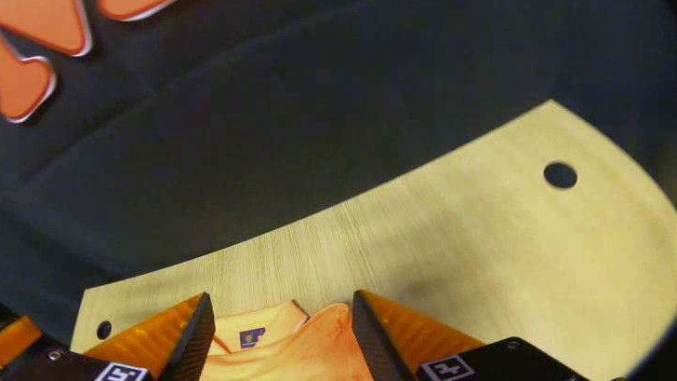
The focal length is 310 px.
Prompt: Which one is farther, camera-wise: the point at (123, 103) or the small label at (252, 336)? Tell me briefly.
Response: the small label at (252, 336)

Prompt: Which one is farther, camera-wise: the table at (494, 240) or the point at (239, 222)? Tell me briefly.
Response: the point at (239, 222)

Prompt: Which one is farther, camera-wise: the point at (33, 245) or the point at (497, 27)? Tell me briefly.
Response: the point at (33, 245)

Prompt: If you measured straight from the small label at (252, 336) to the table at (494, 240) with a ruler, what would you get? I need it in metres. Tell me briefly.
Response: Estimated: 0.317m.

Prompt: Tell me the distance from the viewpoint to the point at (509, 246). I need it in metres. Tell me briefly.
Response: 0.305m or so.

